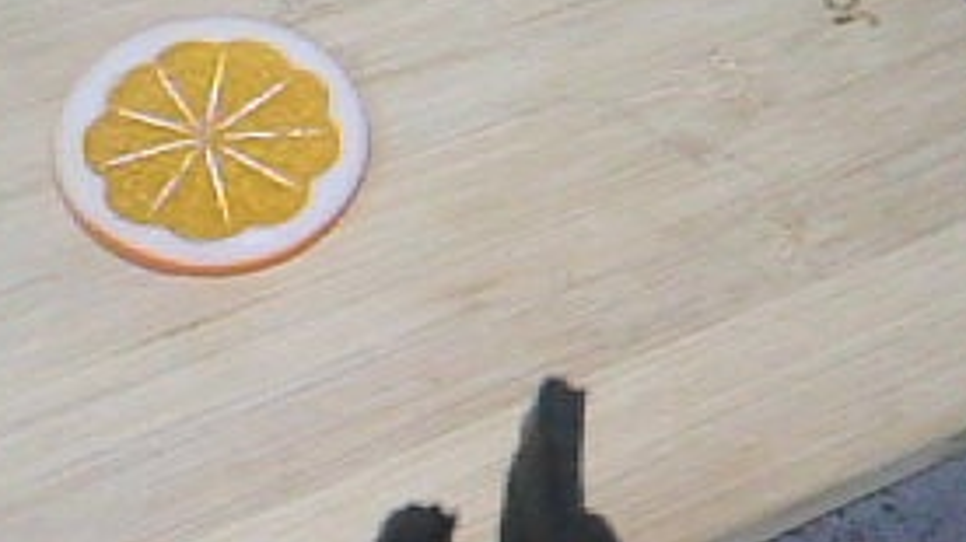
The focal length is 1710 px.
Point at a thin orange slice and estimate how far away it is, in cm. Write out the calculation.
Pixel: (211, 155)
Opposite edges: (57, 145), (365, 145)
Size in pixels = 365 - 57 = 308 px
True size ≈ 5.6 cm
Distance from the camera = focal length * true size / size in pixels = 1710 * 5.6 / 308 = 31.1 cm
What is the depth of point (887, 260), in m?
0.318
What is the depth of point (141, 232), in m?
0.303
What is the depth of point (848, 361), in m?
0.306
